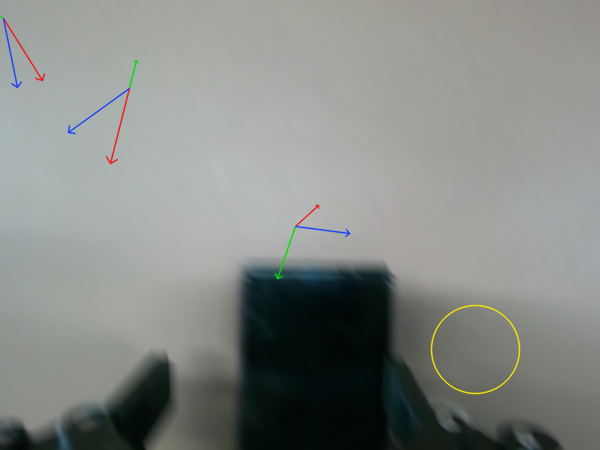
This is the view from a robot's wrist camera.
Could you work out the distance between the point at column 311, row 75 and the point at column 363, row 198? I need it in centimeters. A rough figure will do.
7
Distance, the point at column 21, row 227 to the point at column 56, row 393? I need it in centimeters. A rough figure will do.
9
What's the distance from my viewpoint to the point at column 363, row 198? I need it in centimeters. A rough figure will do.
18
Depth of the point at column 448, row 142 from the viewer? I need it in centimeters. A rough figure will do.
18
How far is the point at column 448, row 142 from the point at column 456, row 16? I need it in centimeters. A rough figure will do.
6
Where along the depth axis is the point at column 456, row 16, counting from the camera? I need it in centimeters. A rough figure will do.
18
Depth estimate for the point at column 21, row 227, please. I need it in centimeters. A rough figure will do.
19
